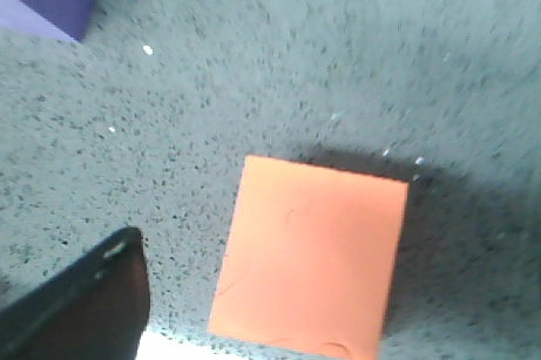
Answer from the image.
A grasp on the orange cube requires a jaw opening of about 5.7 centimeters.
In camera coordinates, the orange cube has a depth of 19.9 centimeters.
